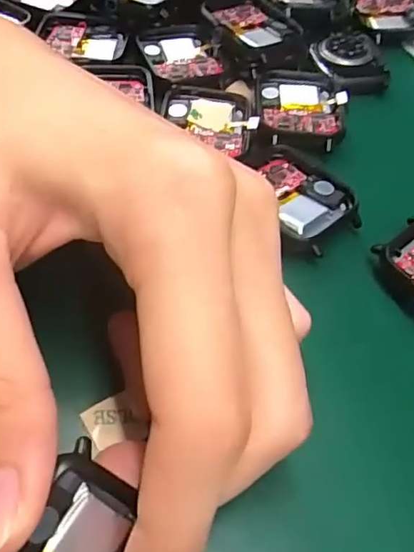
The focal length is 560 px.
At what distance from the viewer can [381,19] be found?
0.297m

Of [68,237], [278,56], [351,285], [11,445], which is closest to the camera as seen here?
[11,445]

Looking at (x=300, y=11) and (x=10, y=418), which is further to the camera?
(x=300, y=11)

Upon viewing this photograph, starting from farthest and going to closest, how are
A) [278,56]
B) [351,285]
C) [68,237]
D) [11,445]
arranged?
[278,56]
[351,285]
[68,237]
[11,445]

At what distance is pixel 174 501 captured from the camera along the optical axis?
108mm

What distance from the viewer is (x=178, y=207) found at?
107 millimetres

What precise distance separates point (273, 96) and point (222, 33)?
0.038 m

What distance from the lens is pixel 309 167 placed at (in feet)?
0.706

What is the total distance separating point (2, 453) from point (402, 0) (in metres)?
0.305

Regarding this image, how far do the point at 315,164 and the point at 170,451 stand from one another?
0.141 metres

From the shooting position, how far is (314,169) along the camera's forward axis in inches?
8.45

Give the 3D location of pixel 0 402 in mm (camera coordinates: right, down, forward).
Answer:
(-40, 25, 107)

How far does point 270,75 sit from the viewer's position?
247 mm

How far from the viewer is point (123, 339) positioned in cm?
15.6

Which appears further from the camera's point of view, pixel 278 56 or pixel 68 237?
pixel 278 56

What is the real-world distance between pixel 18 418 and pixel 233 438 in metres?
0.041

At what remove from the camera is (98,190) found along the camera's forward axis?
0.114 metres

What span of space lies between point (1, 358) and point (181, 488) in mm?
43

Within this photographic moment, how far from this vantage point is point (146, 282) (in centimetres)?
11.0

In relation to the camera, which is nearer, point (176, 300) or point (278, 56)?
point (176, 300)

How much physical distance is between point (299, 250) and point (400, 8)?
0.608 feet

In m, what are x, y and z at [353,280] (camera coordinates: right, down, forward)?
(0.050, 0.002, 0.196)

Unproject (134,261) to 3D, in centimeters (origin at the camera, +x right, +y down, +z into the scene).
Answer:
(-1.5, -0.3, 11.1)
